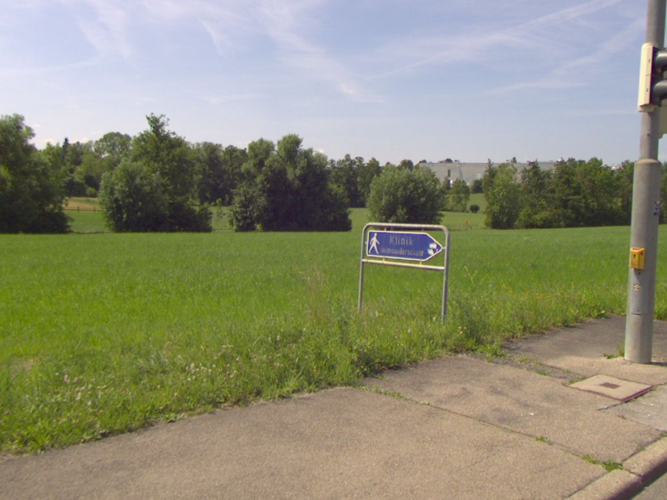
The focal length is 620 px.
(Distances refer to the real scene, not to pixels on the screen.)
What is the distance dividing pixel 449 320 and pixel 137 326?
14.0 feet

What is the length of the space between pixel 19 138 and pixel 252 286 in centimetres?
6077

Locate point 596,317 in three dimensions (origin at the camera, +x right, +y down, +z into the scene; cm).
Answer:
(365, 90, 900)

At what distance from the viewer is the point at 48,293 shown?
39.3 ft

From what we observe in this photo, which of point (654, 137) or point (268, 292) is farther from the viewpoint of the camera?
point (268, 292)

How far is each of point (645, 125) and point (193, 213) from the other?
238ft

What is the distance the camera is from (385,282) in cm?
1495

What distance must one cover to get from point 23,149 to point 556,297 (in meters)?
66.8

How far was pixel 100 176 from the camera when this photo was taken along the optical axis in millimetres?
70519

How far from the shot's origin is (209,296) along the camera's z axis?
497 inches

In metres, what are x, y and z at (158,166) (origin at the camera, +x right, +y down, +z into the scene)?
(-21.04, -9.62, 73.22)

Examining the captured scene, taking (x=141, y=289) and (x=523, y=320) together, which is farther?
(x=141, y=289)

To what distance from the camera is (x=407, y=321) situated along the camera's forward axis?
758 centimetres

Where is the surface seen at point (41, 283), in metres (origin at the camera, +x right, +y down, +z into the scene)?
(-6.86, 0.76, 14.30)

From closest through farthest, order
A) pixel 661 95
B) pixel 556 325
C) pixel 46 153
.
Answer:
pixel 661 95
pixel 556 325
pixel 46 153

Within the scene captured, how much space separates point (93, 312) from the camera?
9794 mm

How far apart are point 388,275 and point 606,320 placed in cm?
853

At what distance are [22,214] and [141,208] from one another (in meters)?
13.0

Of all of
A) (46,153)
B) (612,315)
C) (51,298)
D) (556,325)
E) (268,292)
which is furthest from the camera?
(46,153)

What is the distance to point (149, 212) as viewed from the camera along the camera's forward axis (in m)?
71.6

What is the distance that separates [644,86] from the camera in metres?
6.24

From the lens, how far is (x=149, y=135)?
73.8 meters

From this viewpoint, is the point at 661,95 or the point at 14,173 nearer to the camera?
the point at 661,95
